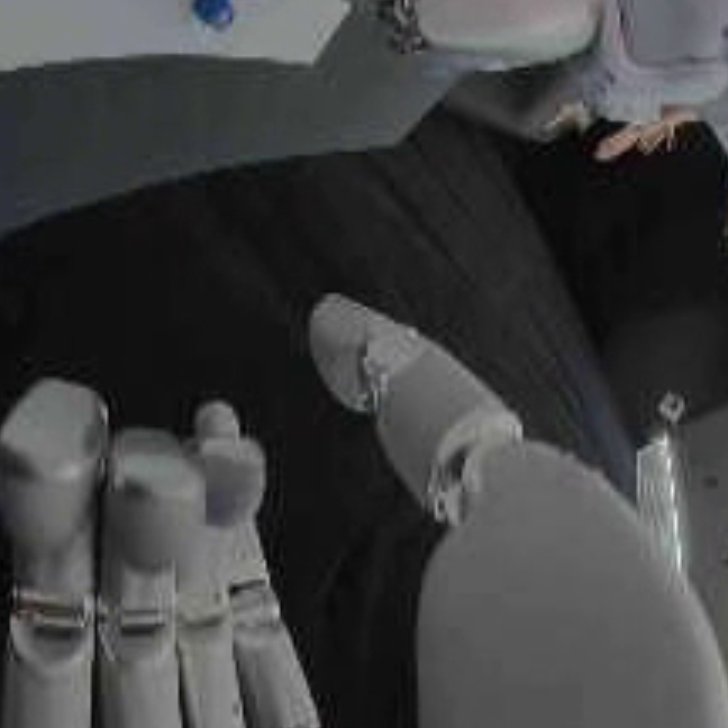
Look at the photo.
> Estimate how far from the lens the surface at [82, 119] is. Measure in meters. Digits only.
0.251
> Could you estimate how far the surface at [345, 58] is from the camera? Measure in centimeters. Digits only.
45.0
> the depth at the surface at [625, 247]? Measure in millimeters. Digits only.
3166
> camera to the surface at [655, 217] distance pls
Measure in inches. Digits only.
117.7
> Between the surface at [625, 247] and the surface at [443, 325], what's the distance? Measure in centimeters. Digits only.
244.5
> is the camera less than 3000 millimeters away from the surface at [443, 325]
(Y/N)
Y.
